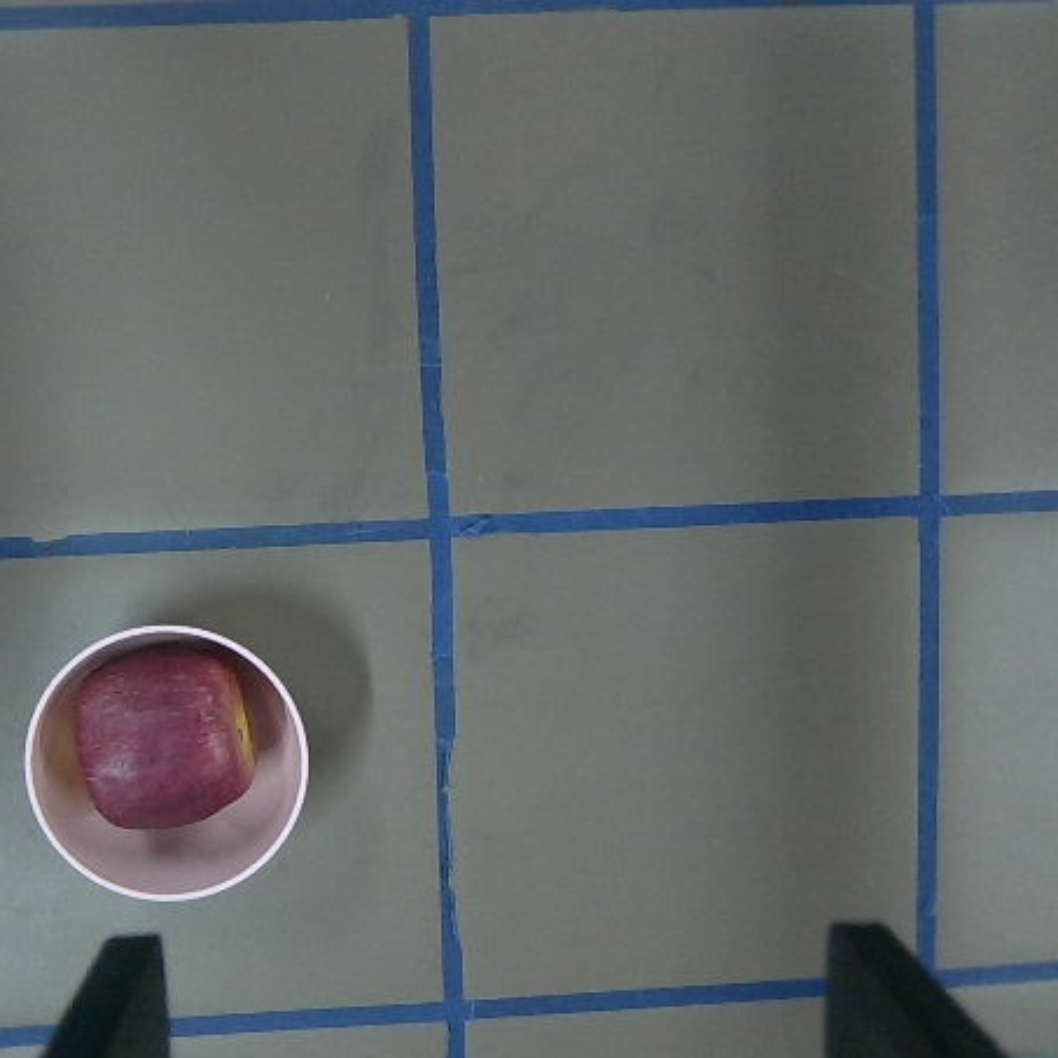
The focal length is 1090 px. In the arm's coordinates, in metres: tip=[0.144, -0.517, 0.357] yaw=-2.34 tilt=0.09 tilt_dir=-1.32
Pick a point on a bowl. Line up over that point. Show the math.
Bowl: at (188, 862)
Spot straight below the gripper: (405, 668)
Error right in the picture ≈ -0.101 m
Error up in the picture ≈ -0.080 m
Picture right, in the arm's axes = (cos(yaw), sin(yaw)) = (cos(-2.34), sin(-2.34)) = (-0.696, -0.718)
Picture up, in the arm's axes = (-sin(yaw), cos(yaw)) = (0.718, -0.696)
Move = error right × picture right + error up × picture up = -0.101 × (-0.696, -0.718) + (-0.080) × (0.718, -0.696) = (0.013, 0.128) m
Target = tip + move = (0.144, -0.517) + (0.013, 0.128) = (0.157, -0.389) m
Distance to move = √(0.013² + 0.128²) = 0.129 m
Lined up before moving (within 0.02 m)? 0.129 ≥ 0.02, so no
